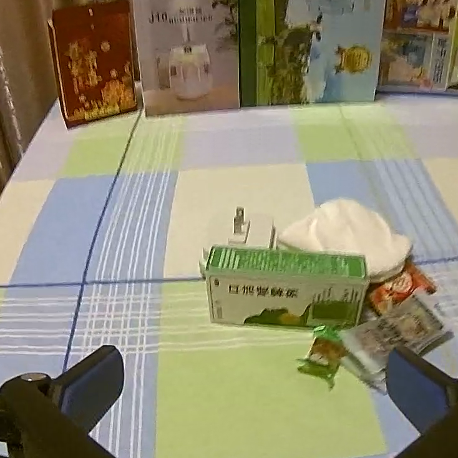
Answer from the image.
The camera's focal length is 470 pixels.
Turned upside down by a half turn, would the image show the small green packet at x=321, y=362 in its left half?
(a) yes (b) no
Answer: (a)
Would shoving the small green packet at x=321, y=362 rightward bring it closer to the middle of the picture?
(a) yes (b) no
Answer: (b)
